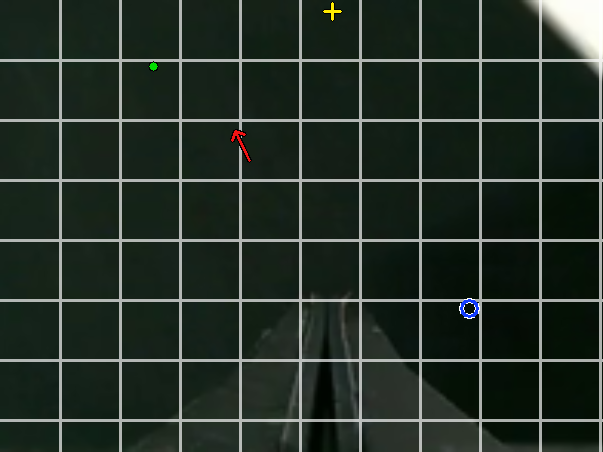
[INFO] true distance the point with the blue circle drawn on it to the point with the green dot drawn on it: 0.087 m
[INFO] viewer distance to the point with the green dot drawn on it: 0.199 m
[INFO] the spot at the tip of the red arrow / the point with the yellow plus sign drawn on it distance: 0.033 m
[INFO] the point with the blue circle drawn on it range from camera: 0.179 m
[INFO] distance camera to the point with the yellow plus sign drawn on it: 0.185 m
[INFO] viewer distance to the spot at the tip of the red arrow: 0.193 m
